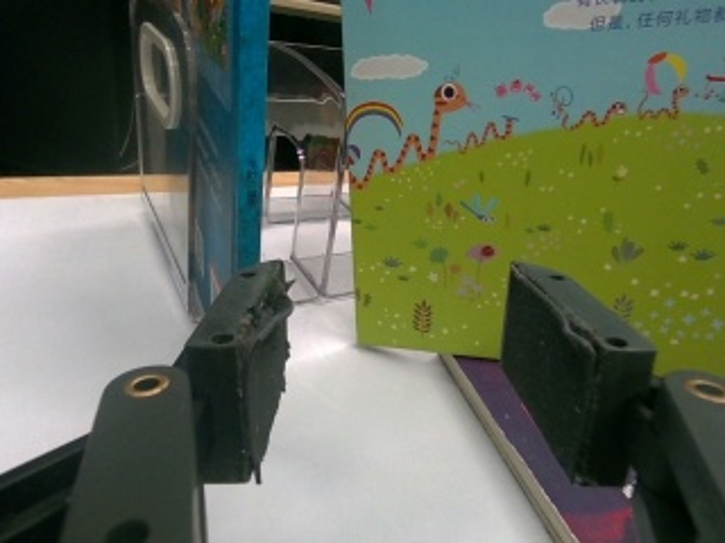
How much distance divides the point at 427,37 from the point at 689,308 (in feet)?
0.621

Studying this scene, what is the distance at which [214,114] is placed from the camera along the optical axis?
19.9 cm

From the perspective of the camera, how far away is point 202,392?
74 millimetres

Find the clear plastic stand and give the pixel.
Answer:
[306,179]

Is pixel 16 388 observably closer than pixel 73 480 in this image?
No

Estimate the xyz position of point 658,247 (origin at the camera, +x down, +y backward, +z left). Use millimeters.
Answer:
(-12, -247, -147)

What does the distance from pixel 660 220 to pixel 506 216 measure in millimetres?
73

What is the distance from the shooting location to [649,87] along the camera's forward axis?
0.223m

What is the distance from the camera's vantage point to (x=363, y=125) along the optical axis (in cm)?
25.3

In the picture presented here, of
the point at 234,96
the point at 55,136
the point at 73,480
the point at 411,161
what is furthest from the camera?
the point at 55,136

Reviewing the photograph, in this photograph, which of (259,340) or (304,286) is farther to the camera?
(304,286)

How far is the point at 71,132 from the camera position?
1.468m

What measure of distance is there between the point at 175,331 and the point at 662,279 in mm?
269

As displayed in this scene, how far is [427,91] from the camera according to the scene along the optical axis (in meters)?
0.241

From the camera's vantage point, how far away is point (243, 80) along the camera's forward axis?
170mm

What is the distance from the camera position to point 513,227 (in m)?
0.258

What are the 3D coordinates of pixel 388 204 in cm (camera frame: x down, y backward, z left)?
(-3.6, -26.6, -1.4)

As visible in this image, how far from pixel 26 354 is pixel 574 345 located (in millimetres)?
245
